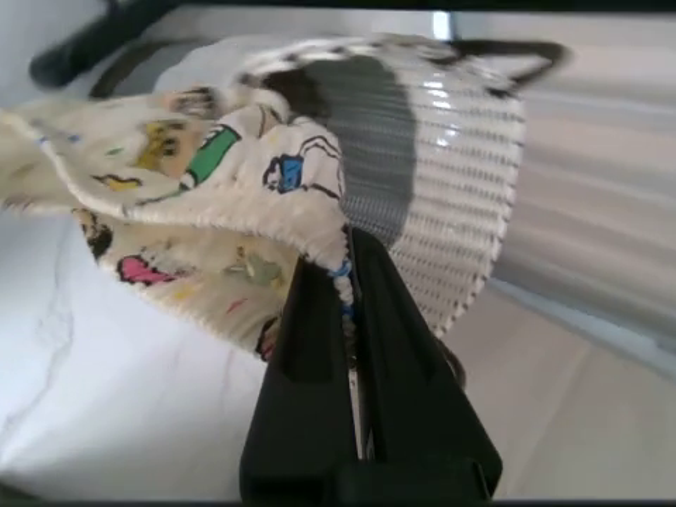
Question: Which one is farther, camera-wise: point (562, 441) or point (409, 168)?
Answer: Point (562, 441)

Question: Does point (135, 37) appear deeper in the image than point (561, 158)?
Answer: No

Question: Can you tell how far point (364, 103) is from the camera, in cm?
Answer: 65.2 centimetres

Question: Let me know whether point (64, 258) is farther from the camera than 30 centimetres.
Answer: Yes

